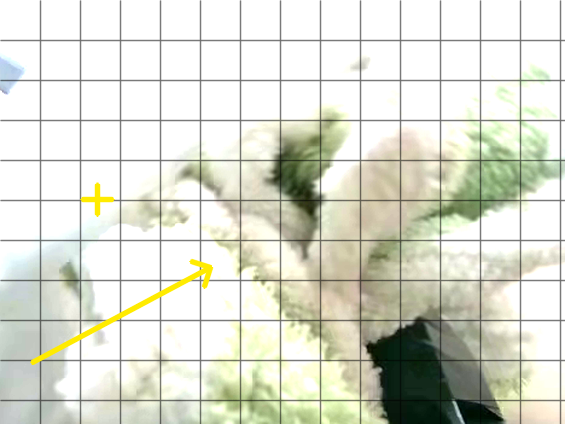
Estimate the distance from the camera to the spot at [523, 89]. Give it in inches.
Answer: 2.6
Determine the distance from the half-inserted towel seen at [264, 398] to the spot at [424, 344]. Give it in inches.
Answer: 0.9
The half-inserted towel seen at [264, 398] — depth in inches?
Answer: 2.2
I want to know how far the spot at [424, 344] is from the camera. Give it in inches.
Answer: 2.6
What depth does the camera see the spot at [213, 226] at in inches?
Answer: 2.4
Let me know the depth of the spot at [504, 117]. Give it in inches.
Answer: 2.6
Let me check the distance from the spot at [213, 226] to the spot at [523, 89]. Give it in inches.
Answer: 1.8
